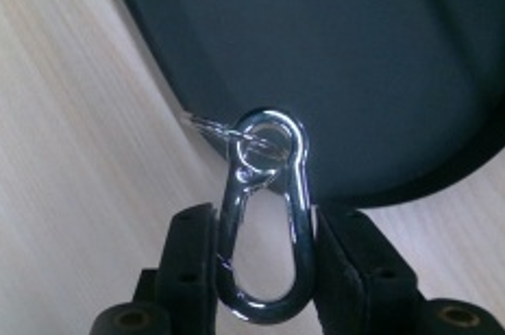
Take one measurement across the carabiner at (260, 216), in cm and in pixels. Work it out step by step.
Actual size ~ 1.9 cm
Edge pixels: (220, 216), (310, 216)
Size in pixels = 310 - 220 = 90 px
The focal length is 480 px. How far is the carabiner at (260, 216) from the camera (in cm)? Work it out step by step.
Depth = focal length * actual size / size in pixels = 480 * 1.9 / 90 = 10.1 cm
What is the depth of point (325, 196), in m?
0.211
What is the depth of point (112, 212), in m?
0.213
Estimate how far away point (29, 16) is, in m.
0.201
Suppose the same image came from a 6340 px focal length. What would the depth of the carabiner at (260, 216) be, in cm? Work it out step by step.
Depth = focal length * actual size / size in pixels = 6340 * 1.9 / 90 = 133.8 cm
